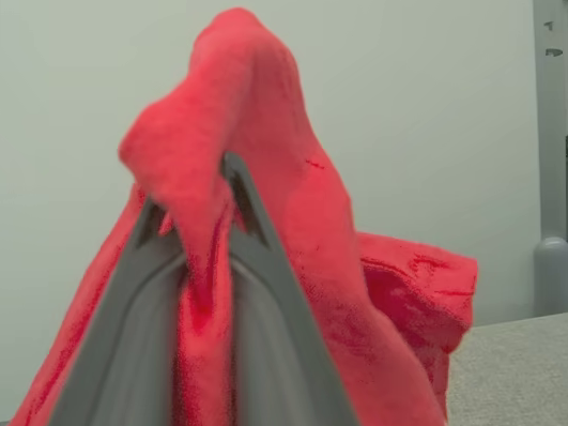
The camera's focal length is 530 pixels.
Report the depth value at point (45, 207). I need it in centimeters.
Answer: It's about 60.9 centimeters away.
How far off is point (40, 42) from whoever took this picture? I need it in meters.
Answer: That's 0.508 meters.
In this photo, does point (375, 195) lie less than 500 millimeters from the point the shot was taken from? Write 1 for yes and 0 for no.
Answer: 0
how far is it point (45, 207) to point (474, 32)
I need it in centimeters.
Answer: The distance is about 51.9 centimeters.
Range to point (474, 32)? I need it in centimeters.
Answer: I'd say 55.1 centimeters.
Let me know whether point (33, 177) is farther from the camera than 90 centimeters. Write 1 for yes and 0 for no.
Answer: 0
